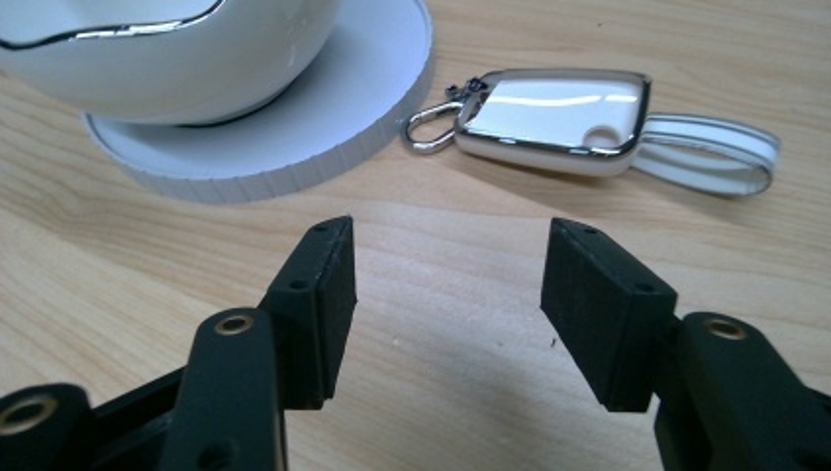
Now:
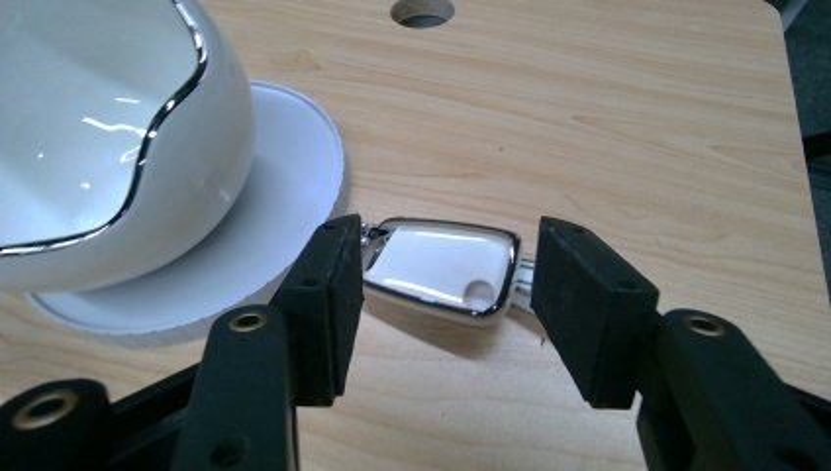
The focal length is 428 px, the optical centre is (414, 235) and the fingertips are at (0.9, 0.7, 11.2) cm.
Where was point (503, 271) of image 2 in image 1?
[633, 115]
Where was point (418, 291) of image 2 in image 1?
[528, 139]
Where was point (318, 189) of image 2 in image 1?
[404, 56]
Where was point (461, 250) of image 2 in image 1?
[580, 96]
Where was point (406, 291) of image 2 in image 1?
[513, 140]
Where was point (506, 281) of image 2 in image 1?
[636, 127]
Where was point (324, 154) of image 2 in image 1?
[409, 28]
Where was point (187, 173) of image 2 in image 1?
out of view
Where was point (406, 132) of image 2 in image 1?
[493, 10]
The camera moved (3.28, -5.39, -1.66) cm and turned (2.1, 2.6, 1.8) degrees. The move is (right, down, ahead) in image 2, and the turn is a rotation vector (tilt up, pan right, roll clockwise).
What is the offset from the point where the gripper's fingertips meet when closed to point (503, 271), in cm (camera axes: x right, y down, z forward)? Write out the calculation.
In image 1: (633, 115)
Lens distortion: small
Corrected for the turn = (633, 115) rotated by (-2.1, -2.6, -1.8) degrees = (604, 128)
Disparity in y = 128 - 271 = -143 px
Pixels from centre = 128 - 235 = -107 px
Depth = (focal length * move down - pixels from centre * move ahead) / disparity = (428 * (-5.39) - (-107) * (-1.66)) / (-143) = (-2306.92 - 177.62) / (-143) = -2484.54 / (-143) = 17.4 cm
Right of the camera = (x - centre x) * depth / focal length = (503 - 414) * 17.4 / 428 = 3.6 cm
Down from the camera = (y - centre y) * depth / focal length = (271 - 235) * 17.4 / 428 = 1.5 cm
From the fingertips = (right, down, depth) - fingertips = (3.6, 1.5, 17.4) - (0.9, 0.7, 11.2) = (2.7, 0.8, 6.2) cm
Would the fingertips close on that exact spot? no
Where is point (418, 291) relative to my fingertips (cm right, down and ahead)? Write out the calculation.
In image 1: (528, 139)
Lens distortion: small
Corrected for the turn = (528, 139) rotated by (-2.1, -2.6, -1.8) degrees = (504, 153)
Disparity in y = 153 - 291 = -138 px
Pixels from centre = 153 - 235 = -82 px
Depth = (focal length * move down - pixels from centre * move ahead) / disparity = (428 * (-5.39) - (-82) * (-1.66)) / (-138) = (-2306.92 - 136.12) / (-138) = -2443.04 / (-138) = 17.7 cm
Right of the camera = (x - centre x) * depth / focal length = (418 - 414) * 17.7 / 428 = 0.2 cm
Down from the camera = (y - centre y) * depth / focal length = (291 - 235) * 17.7 / 428 = 2.3 cm
From the fingertips = (right, down, depth) - fingertips = (0.2, 2.3, 17.7) - (0.9, 0.7, 11.2) = (-0.7, 1.6, 6.5) cm
Would the fingertips close on that exact spot? no
